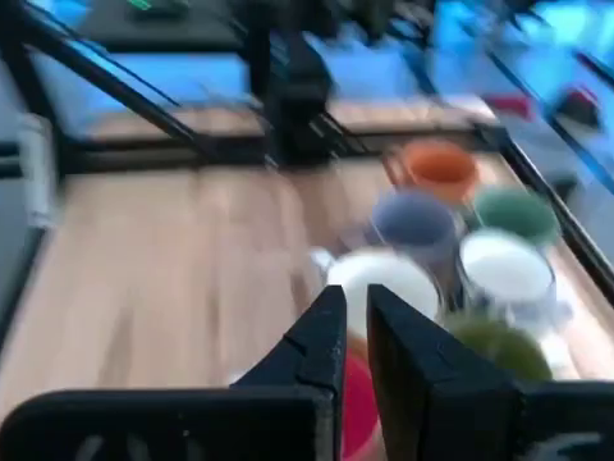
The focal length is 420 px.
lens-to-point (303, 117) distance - 63.2 centimeters.
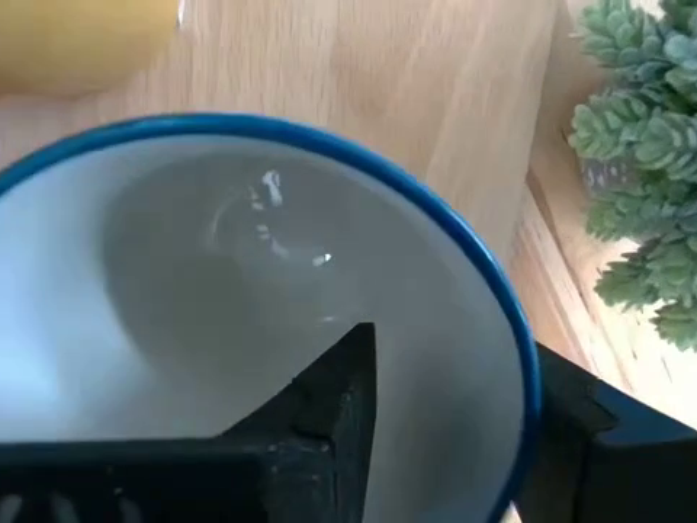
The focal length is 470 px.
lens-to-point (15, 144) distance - 15.8 centimeters.
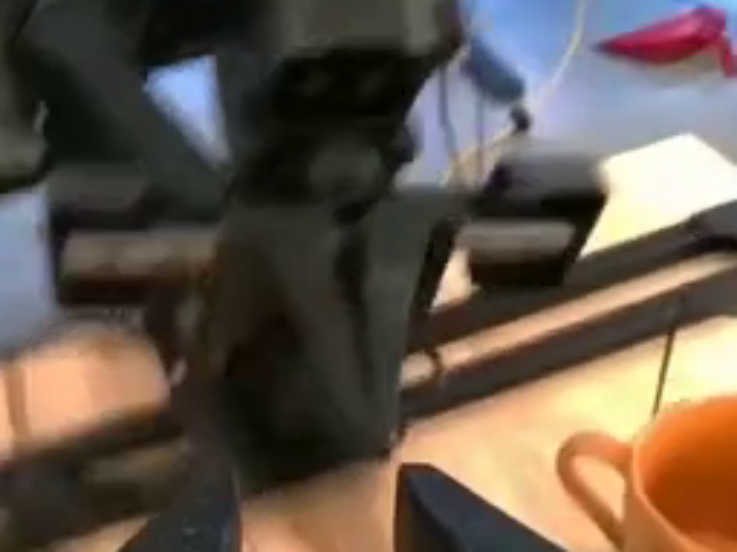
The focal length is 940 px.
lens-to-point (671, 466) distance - 42.2 centimeters.
